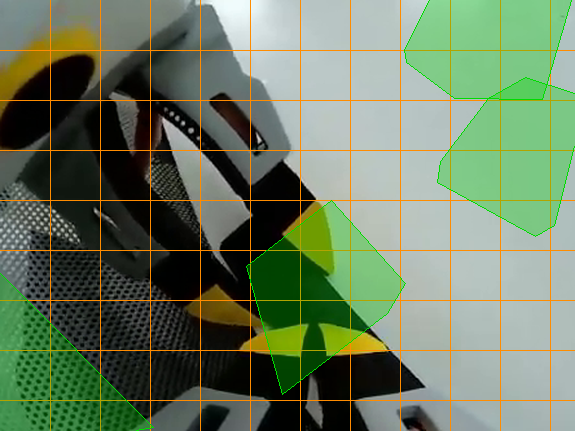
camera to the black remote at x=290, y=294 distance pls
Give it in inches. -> The distance from the camera to the black remote at x=290, y=294 comes out to 5.5 inches.
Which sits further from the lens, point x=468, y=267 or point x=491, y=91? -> Between point x=491, y=91 and point x=468, y=267, the greater distance from the camera belongs to point x=491, y=91.
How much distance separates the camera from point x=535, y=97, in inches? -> The distance between the lens and point x=535, y=97 is 6.0 inches.
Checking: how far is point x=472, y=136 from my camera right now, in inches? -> Measured from the camera, point x=472, y=136 is 6.2 inches away.
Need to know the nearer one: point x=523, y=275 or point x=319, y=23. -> Of point x=523, y=275 and point x=319, y=23, the lower depth value goes to point x=523, y=275.
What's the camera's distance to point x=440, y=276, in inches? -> The estimated depth of point x=440, y=276 from the camera is 5.4 inches.
